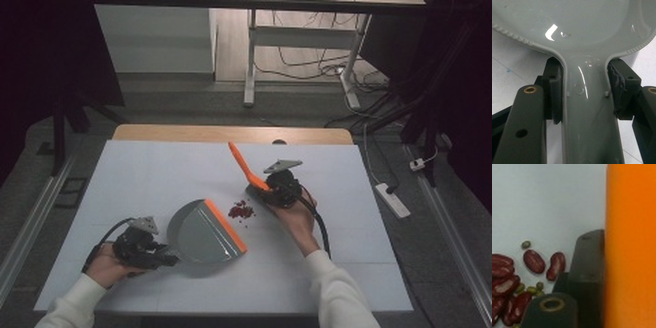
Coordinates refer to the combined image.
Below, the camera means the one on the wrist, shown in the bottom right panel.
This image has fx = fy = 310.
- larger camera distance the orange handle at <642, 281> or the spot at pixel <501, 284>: the spot at pixel <501, 284>
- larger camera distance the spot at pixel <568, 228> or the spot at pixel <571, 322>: the spot at pixel <568, 228>
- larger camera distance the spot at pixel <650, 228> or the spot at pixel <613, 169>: the spot at pixel <613, 169>
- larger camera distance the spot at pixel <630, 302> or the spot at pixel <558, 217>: the spot at pixel <558, 217>
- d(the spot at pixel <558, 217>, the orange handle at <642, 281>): 10.7 centimetres
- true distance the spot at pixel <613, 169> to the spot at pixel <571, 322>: 7.3 centimetres
